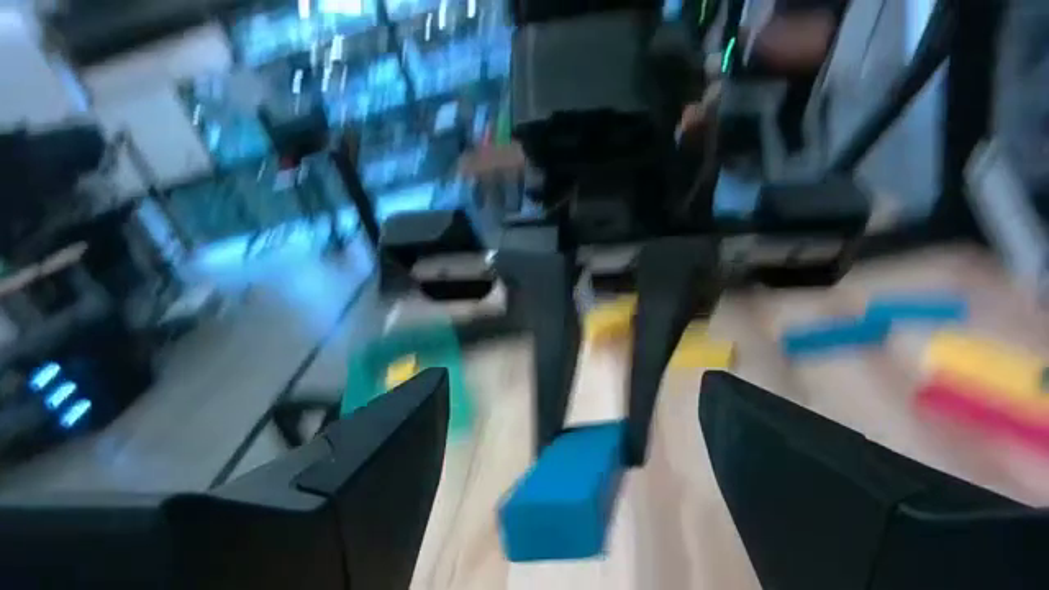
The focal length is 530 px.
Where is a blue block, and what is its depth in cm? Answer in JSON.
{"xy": [554, 510], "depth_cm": 12.2}
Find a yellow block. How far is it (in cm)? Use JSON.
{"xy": [995, 366], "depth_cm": 40.5}
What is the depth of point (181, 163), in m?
3.996
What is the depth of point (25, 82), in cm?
371.6
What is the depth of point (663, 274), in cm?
18.8
